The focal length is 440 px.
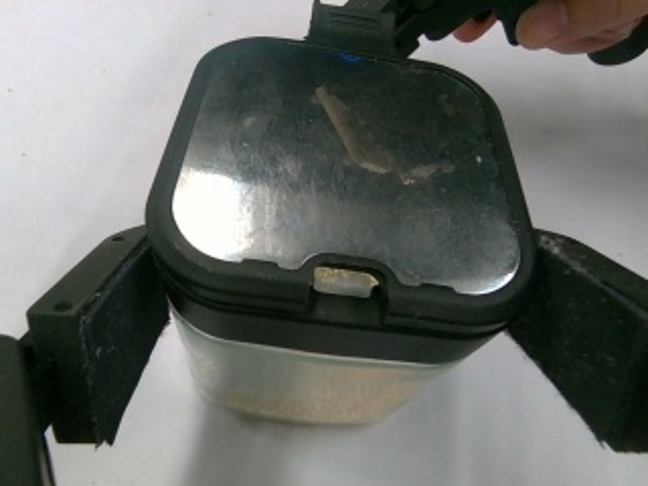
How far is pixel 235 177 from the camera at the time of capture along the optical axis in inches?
2.96

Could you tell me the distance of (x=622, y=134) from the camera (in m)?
0.253

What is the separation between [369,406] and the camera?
0.125m

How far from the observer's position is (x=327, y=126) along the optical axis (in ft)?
0.281

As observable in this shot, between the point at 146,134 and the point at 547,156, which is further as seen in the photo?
the point at 547,156

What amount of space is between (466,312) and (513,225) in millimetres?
18

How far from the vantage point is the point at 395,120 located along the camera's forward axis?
0.091m

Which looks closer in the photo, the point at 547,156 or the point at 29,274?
the point at 29,274

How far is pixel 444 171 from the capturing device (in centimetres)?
9.3

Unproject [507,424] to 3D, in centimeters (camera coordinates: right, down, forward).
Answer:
(6.3, 6.2, 15.6)

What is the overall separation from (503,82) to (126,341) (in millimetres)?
261

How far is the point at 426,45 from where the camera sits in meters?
0.274

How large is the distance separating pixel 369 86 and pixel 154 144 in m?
0.138

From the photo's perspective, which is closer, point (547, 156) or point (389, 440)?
point (389, 440)

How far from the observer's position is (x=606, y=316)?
72 millimetres

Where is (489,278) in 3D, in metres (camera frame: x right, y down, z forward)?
(0.029, 0.006, 0.080)

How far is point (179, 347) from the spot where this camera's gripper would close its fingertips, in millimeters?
71

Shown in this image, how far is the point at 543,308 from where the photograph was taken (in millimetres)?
85

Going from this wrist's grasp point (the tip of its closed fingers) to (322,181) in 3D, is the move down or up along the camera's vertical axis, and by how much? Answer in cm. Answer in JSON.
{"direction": "up", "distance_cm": 1.7}

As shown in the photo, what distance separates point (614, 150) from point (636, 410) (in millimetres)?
217

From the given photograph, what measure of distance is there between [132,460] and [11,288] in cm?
7.9

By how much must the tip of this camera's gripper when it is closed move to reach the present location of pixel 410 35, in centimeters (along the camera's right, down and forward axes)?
(2.8, -7.8, 4.1)

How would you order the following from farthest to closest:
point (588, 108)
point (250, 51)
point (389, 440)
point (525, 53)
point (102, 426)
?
point (525, 53)
point (588, 108)
point (389, 440)
point (250, 51)
point (102, 426)

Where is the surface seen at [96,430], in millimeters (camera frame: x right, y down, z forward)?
(-36, 30, 67)

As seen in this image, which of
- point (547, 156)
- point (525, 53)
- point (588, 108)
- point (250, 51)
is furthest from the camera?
point (525, 53)

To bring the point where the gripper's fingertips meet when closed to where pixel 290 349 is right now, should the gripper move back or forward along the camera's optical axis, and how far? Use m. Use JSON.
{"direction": "back", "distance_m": 0.032}
